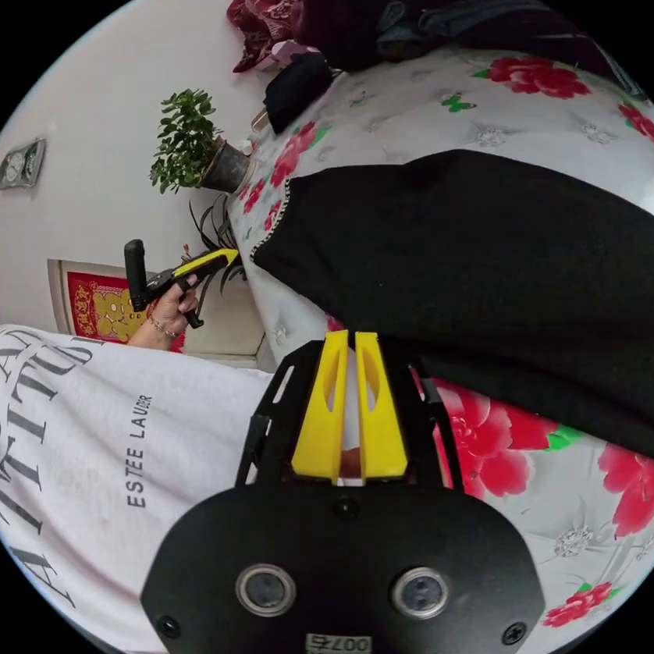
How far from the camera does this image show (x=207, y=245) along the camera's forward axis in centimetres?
118.5

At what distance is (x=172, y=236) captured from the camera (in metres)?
1.136

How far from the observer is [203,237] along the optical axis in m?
1.153

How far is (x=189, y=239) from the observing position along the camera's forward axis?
3.894 ft

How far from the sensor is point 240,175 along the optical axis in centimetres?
87.9

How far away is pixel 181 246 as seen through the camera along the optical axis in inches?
46.87

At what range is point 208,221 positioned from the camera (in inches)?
45.81

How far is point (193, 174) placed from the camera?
74.8 cm

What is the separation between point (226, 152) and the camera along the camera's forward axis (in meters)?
0.784
